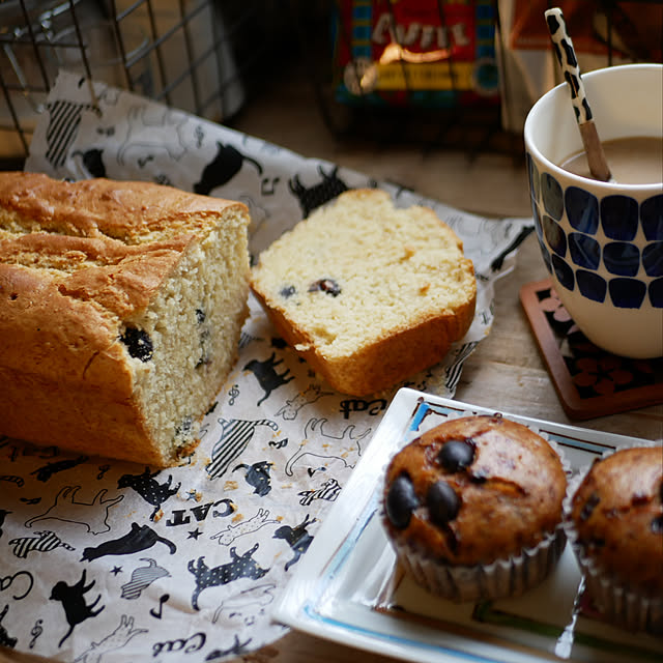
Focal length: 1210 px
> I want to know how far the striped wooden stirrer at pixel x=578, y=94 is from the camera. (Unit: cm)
Maybe 47.0 centimetres.
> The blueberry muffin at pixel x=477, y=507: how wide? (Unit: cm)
roughly 6.1 centimetres
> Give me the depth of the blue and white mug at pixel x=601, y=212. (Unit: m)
Estimated at 0.449 metres.
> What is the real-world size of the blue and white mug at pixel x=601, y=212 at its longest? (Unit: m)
Roughly 0.111 metres.
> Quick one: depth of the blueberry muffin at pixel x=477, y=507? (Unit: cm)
Close to 39.9 centimetres.
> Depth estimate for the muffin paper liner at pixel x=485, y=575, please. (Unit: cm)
Depth: 39.9 centimetres.
